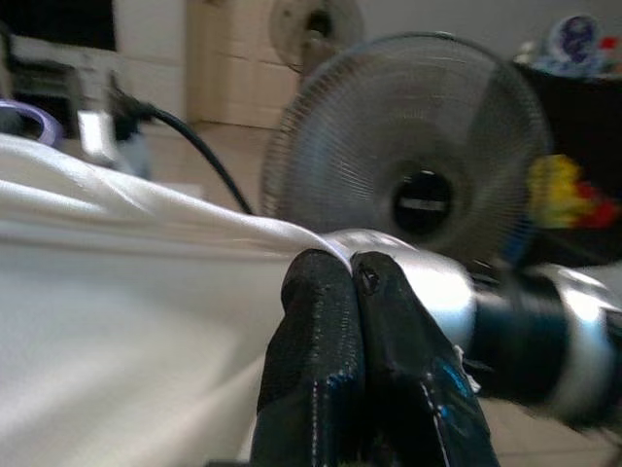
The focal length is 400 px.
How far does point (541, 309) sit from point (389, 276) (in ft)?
0.40

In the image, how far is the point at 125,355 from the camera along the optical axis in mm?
107

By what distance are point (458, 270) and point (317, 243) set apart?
0.342 ft

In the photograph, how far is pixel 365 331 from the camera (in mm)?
67

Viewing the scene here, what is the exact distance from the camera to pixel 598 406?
0.16 metres

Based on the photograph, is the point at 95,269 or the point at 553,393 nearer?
the point at 95,269

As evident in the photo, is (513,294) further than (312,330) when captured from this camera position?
Yes

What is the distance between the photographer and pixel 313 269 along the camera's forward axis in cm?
7.8

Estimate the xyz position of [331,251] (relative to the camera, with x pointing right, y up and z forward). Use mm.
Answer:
(4, -4, 93)

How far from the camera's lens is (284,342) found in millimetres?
65

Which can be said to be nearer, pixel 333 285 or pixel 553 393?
pixel 333 285

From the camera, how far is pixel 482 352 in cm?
16.5

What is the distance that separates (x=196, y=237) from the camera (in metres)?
0.11

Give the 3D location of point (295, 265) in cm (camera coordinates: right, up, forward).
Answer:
(-0.4, -0.7, 8.5)

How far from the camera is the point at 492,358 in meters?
0.16

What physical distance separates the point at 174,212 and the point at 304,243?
0.113 feet

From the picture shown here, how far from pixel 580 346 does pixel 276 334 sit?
0.485 ft

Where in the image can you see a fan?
(408, 195)
